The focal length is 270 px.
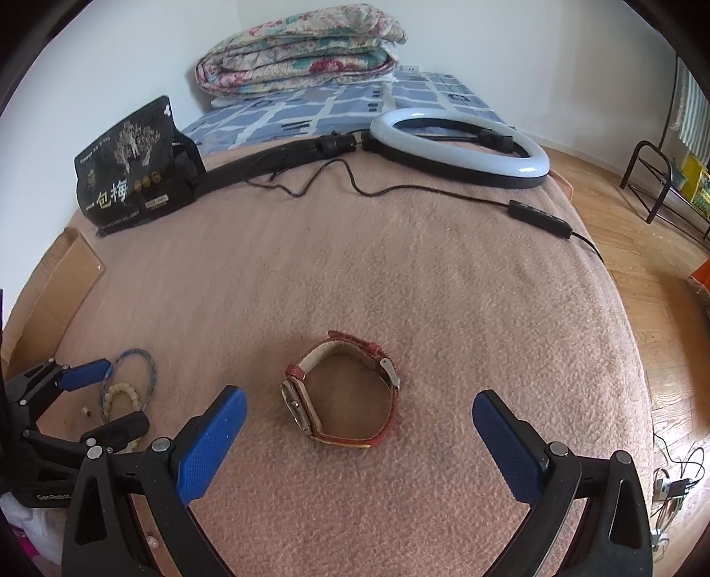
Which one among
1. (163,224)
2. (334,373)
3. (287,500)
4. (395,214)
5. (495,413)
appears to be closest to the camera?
(495,413)

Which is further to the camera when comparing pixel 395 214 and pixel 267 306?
pixel 395 214

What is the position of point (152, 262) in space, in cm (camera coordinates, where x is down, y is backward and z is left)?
(-4.8, -22.5, 21.3)

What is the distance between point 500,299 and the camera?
0.166m

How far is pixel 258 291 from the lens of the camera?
186 millimetres

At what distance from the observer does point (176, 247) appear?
0.760 feet

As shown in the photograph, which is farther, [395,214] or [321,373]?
[395,214]

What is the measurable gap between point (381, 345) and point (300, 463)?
3.14 inches

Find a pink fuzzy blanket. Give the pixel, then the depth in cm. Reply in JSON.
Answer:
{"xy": [400, 266], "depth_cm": 18.8}

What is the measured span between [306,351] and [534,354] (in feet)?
0.458

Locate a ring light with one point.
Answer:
[462, 147]

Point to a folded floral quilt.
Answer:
[302,49]

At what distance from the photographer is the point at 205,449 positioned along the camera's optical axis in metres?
0.069

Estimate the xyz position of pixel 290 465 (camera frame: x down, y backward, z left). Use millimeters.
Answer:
(81, -120, 33)

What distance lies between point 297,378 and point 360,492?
6.6 cm

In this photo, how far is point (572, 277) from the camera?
0.171 meters

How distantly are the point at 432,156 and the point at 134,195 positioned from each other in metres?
0.379

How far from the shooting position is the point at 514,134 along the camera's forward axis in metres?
0.303

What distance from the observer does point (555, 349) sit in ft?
0.461

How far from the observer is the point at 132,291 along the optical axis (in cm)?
20.4
